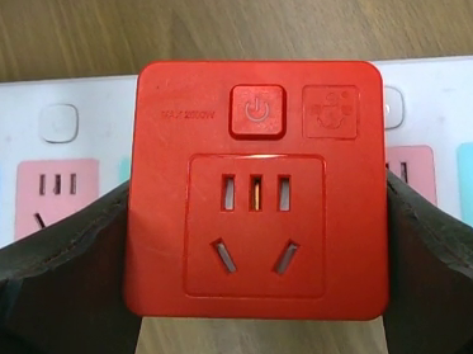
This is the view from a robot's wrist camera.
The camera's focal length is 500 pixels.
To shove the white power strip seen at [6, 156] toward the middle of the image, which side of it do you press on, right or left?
left
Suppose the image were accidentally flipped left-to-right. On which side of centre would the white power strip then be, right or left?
right
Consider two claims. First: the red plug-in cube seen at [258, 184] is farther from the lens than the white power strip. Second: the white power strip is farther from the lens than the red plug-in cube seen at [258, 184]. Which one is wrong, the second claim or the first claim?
the first claim
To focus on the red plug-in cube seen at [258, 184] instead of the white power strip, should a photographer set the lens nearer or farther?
nearer
